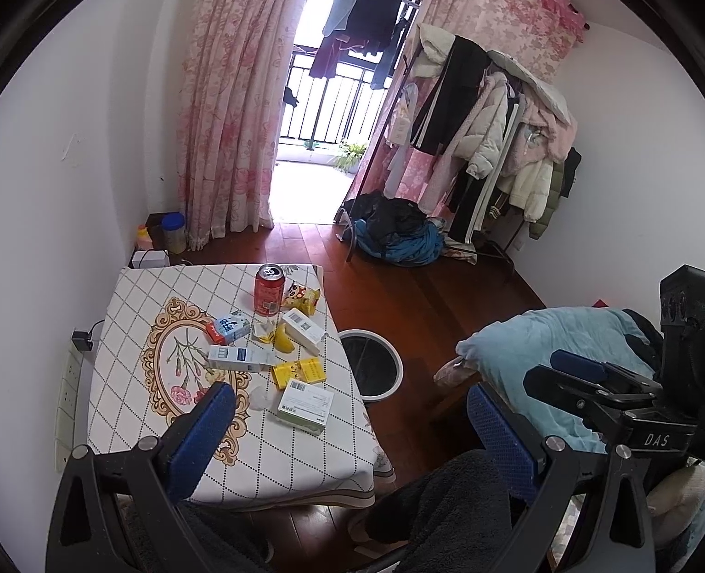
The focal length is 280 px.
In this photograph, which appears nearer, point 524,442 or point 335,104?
point 524,442

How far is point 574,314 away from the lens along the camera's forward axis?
819 mm

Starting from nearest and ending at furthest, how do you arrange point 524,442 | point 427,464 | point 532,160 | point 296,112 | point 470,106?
point 524,442 < point 427,464 < point 470,106 < point 532,160 < point 296,112

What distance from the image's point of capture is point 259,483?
356 mm

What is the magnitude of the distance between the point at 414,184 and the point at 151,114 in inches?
64.82

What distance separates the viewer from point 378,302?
142.0 cm

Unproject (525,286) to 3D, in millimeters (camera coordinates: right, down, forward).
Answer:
(1409, -15, 1983)

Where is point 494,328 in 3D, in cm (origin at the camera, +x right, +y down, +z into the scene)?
(40.3, 11.6, 72.0)

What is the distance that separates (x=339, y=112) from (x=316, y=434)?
3.062 meters

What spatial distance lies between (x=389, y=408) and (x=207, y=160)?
1.318m

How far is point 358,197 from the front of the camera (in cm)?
168.8

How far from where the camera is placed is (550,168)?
1.273 meters

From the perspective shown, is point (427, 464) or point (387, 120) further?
point (387, 120)

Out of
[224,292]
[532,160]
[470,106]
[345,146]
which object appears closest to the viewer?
[224,292]

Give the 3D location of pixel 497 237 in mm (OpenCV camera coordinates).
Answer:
(1256, -438, 2198)

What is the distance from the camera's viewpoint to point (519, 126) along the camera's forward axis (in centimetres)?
124.5

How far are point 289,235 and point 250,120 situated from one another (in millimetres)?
740

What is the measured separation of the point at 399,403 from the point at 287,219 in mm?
1334

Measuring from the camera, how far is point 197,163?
1.050 m

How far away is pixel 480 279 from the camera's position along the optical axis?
192.1cm

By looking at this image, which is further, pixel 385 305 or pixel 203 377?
pixel 385 305

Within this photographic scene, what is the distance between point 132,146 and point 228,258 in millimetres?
796

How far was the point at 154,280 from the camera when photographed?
0.586 m
